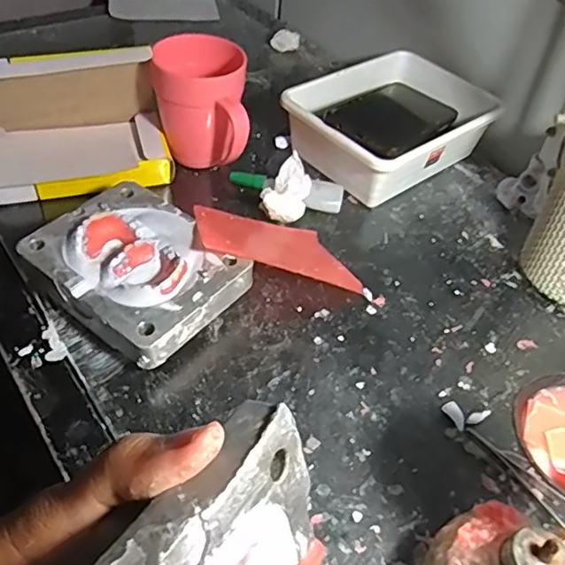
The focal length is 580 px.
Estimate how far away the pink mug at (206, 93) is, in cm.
52.5
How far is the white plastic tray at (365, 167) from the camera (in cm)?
58.0
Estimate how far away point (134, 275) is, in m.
0.404
